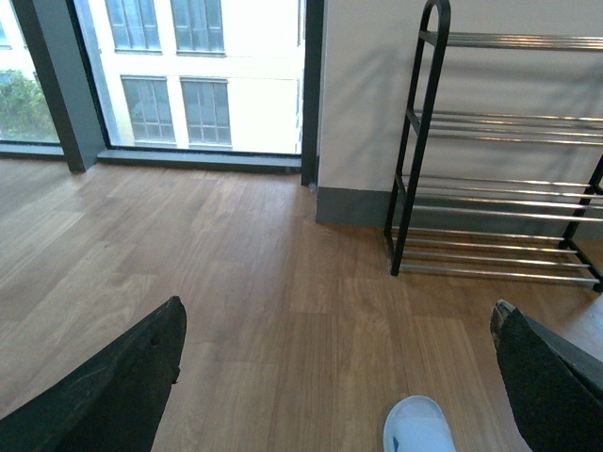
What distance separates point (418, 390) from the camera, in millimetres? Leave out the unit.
634
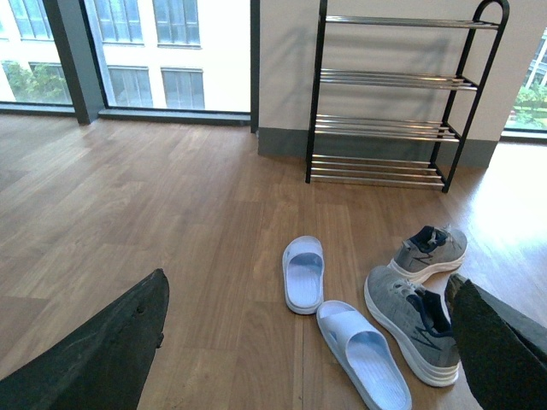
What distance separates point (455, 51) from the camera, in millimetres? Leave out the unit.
1097
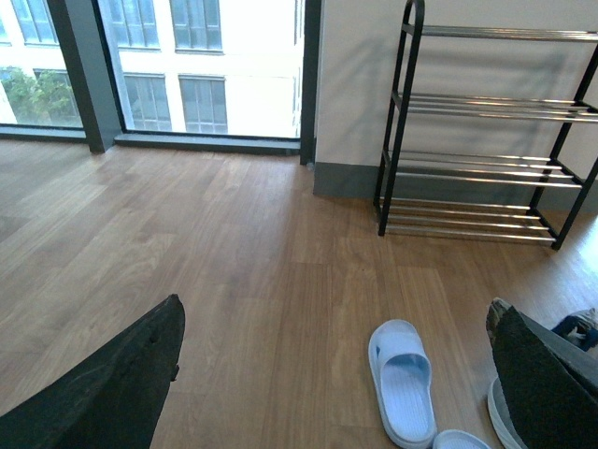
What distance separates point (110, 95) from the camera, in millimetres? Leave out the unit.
1588
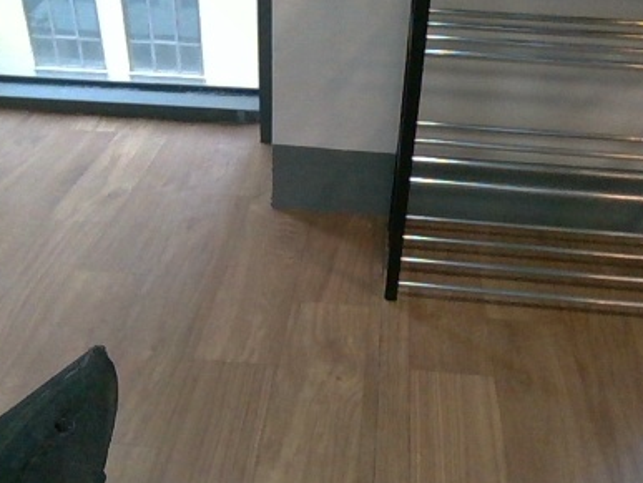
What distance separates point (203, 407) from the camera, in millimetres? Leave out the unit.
754
